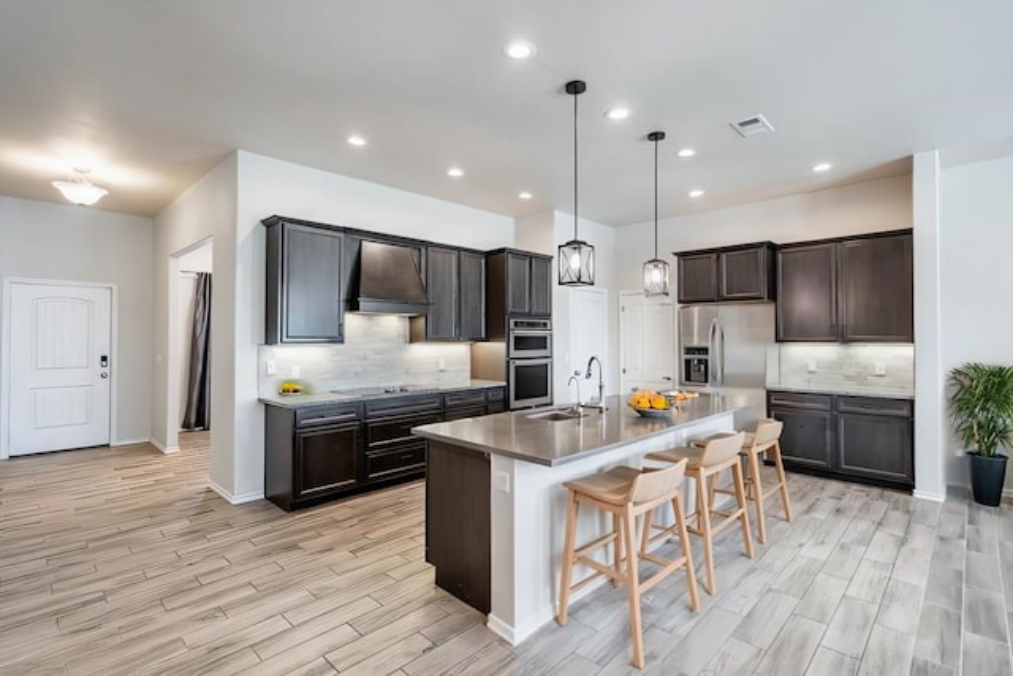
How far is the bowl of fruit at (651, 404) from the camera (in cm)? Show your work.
Opposite edges: (628, 400), (674, 410)
True span ≈ 30.7 cm
Span in the image = sqrt((674 - 628)^2 + (410 - 400)^2) = 47 px
Focal length ≈ 500 px
Distance from the camera = focal length * true span / span in the image = 500 * 30.7 / 47 = 326.6 cm
